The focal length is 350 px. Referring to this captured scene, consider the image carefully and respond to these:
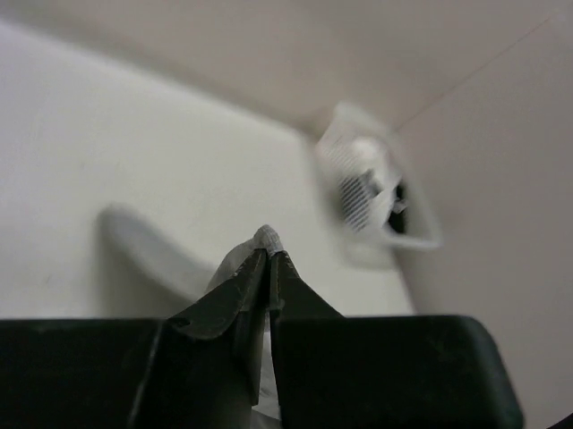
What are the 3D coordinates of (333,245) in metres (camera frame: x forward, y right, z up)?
(0.709, 0.109, -0.053)

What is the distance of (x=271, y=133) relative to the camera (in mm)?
753

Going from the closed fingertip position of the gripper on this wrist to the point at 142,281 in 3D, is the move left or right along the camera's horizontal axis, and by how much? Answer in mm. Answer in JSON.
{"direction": "left", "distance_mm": 161}

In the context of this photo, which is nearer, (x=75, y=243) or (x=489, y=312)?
(x=75, y=243)

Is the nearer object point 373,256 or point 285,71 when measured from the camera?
point 285,71

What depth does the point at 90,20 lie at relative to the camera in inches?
20.13

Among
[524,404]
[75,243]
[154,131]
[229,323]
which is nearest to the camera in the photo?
[229,323]

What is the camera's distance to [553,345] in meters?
0.641

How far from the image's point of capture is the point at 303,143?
816mm

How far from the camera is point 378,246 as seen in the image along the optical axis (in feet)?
2.705

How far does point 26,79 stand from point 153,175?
7.65 inches

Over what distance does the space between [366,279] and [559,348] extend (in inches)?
14.28

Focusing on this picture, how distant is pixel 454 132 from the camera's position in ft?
2.745

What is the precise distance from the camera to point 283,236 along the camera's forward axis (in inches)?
24.54

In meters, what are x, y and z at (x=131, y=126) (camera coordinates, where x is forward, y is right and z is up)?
(0.516, -0.221, 0.139)

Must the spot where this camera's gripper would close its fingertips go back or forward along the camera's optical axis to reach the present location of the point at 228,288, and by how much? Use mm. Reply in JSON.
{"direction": "back", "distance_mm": 51}

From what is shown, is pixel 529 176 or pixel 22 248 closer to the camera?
pixel 22 248

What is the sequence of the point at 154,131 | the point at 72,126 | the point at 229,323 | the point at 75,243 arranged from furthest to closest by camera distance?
1. the point at 154,131
2. the point at 72,126
3. the point at 75,243
4. the point at 229,323

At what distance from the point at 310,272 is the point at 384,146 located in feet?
1.587

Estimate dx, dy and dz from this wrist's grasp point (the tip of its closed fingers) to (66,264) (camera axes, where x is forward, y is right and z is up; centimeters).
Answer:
(22.5, -22.6, -3.3)

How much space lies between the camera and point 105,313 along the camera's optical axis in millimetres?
377

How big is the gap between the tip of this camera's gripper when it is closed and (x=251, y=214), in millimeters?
447

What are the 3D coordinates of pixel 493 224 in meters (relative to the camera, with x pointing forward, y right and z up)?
(0.745, 0.461, -0.011)

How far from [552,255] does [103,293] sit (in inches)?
30.26

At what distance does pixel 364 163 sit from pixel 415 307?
365mm

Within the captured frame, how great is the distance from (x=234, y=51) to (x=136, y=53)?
0.534 feet

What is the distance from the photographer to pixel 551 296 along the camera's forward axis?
0.652 meters
